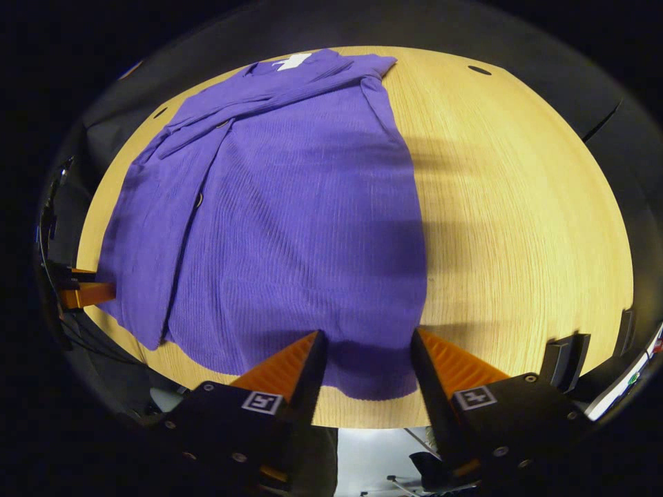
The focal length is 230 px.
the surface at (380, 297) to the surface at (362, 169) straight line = 0.110 meters
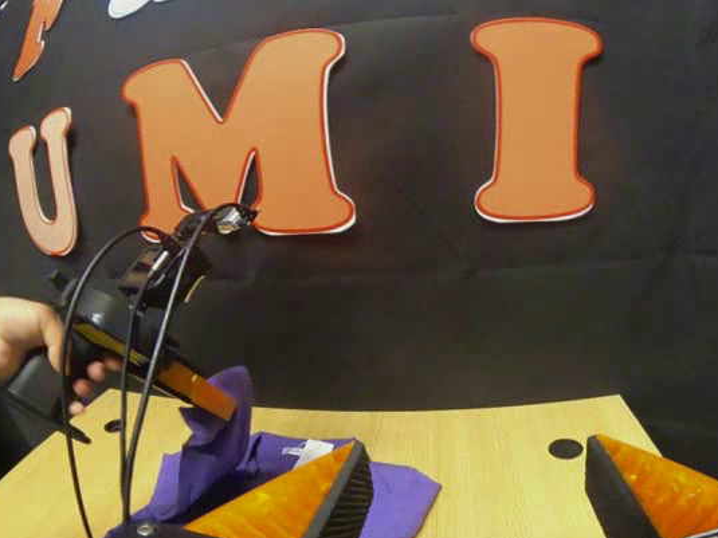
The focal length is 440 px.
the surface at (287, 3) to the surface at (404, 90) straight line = 0.216 meters
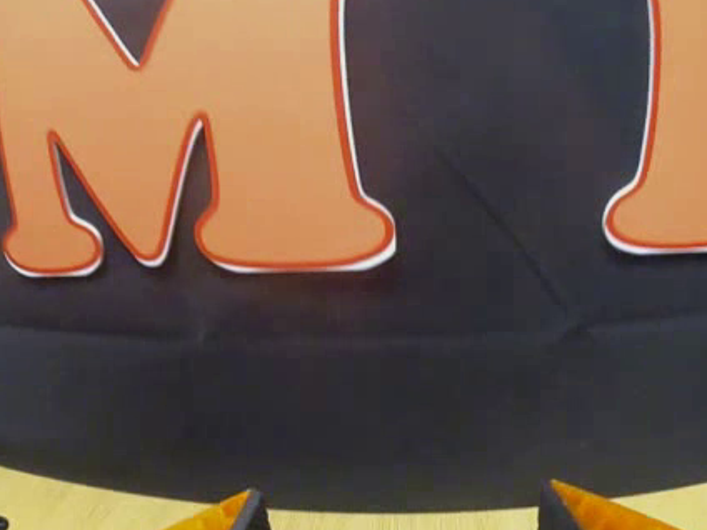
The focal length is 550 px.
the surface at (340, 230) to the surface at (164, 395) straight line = 0.275 meters
